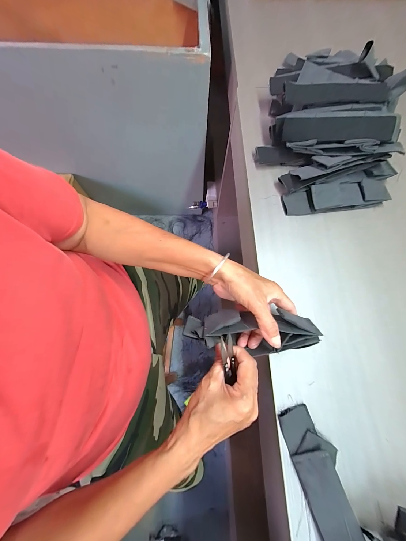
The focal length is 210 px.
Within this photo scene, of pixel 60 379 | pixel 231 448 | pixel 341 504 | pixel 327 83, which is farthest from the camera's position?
pixel 231 448

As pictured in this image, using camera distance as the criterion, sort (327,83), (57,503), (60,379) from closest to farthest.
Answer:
(60,379), (57,503), (327,83)

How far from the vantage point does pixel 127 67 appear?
1.880ft

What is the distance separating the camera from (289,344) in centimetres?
27.3

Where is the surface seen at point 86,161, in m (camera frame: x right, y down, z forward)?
(-0.440, -0.412, 0.805)

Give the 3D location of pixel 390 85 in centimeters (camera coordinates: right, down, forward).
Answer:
(33.5, -33.1, 38.2)

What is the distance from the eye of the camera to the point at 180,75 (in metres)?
0.586

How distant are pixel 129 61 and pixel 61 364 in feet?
2.408

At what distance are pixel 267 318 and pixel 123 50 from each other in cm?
73.3

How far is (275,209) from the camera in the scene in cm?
40.8

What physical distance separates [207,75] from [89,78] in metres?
0.334

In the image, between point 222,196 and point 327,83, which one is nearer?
point 327,83

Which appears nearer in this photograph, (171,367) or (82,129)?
(82,129)

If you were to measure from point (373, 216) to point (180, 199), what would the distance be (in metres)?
0.742

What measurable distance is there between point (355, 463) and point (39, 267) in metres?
0.446

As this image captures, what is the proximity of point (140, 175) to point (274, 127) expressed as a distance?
1.963 ft

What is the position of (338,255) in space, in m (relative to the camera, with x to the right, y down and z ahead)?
(0.245, -0.027, 0.386)

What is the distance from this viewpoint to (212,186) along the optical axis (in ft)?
3.499

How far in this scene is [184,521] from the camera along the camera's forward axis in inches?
32.04

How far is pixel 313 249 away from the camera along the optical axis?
1.282ft

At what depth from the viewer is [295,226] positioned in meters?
0.399

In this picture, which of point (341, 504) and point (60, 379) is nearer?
point (60, 379)

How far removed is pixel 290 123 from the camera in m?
0.393
